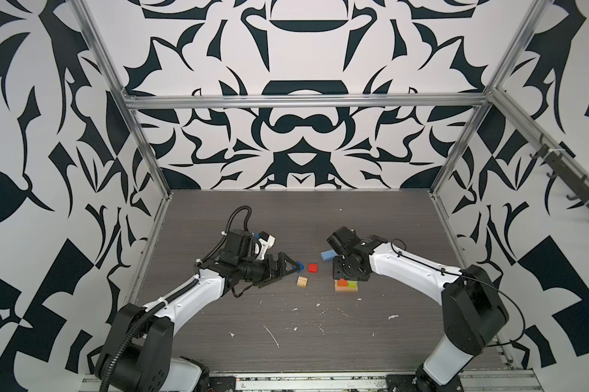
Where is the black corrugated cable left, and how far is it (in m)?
(192, 280), 0.571 m
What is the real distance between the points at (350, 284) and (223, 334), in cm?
42.3
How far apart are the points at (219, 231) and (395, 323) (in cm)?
60.6
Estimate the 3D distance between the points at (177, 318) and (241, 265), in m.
0.25
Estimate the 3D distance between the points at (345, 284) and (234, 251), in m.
0.42
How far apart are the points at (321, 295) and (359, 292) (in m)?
0.13
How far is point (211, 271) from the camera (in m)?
0.63
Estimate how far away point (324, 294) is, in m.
0.94
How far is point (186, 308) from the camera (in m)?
0.52
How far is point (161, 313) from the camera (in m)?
0.46
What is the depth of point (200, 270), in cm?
61.4
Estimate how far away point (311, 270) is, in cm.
97.7
